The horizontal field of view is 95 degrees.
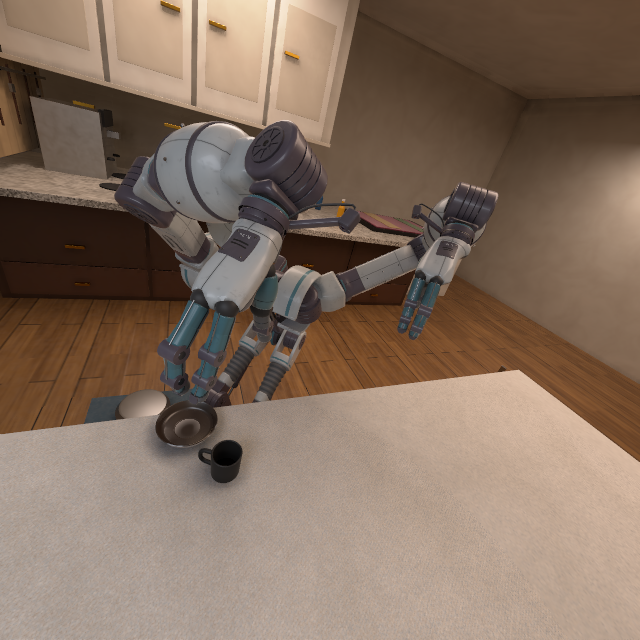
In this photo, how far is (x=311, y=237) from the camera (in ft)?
9.71

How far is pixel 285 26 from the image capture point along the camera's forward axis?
246.0 cm

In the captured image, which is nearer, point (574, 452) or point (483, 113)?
point (574, 452)

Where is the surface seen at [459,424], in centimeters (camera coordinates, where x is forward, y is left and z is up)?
(112.0, -53.5, -40.1)

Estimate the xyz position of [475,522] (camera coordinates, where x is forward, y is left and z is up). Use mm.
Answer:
(804, -428, -557)

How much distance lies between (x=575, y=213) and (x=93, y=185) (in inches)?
228.53

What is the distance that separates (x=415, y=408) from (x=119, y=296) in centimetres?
268.7

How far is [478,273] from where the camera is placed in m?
5.58

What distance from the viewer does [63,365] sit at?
6.219 ft

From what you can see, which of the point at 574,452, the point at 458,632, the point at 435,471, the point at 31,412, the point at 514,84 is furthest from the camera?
the point at 514,84

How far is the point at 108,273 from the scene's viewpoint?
8.111ft

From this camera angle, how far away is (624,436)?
2.63 metres

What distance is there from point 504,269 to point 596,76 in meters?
2.60

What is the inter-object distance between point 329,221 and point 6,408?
85.50 inches

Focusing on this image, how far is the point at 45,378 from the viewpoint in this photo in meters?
1.78

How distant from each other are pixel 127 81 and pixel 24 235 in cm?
142.7

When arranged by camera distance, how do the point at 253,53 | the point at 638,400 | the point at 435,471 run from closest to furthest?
the point at 435,471 < the point at 253,53 < the point at 638,400

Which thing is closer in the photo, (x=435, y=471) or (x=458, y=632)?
(x=458, y=632)

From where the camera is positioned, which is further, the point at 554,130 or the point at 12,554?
the point at 554,130

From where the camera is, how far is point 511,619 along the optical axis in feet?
2.09

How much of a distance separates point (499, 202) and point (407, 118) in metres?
2.31

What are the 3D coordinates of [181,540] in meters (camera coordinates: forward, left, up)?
(0.622, 0.295, -0.470)

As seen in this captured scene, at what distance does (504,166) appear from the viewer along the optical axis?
201.40 inches
